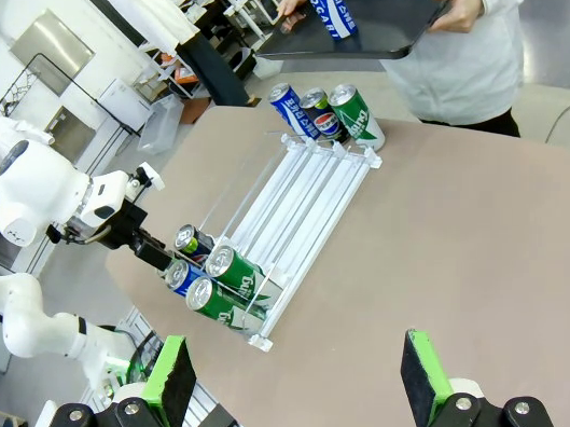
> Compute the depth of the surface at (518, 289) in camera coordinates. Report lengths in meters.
About 0.431 m.
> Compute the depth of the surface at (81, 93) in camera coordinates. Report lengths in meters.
About 3.691 m.
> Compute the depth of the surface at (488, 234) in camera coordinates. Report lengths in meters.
About 0.500 m.
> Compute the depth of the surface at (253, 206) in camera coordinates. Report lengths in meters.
About 0.850 m.
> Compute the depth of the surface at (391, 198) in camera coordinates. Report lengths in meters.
About 0.660 m.
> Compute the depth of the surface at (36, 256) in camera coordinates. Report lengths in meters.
About 3.765 m.
